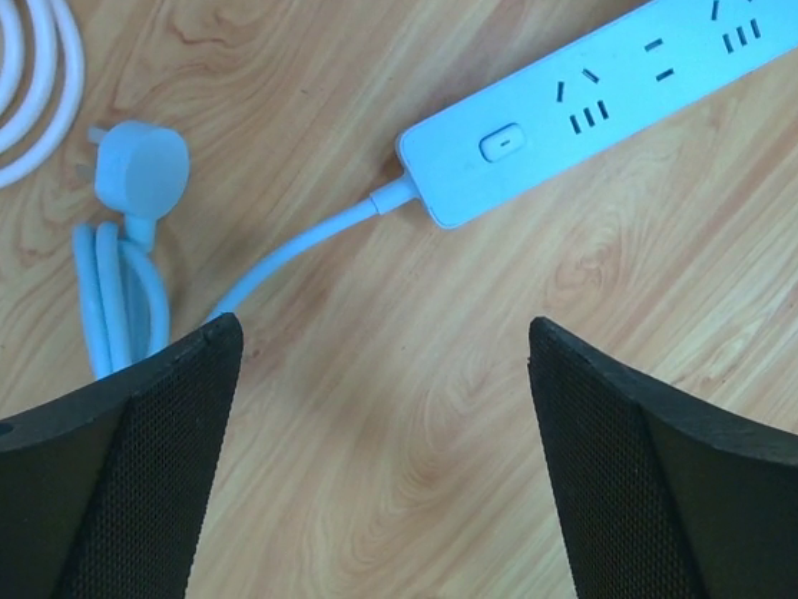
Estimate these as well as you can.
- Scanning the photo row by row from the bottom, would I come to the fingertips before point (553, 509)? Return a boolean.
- False.
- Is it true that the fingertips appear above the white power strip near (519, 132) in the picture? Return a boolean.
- False.
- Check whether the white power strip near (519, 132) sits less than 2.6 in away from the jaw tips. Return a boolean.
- False
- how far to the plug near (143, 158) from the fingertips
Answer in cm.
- About 12.0 cm.
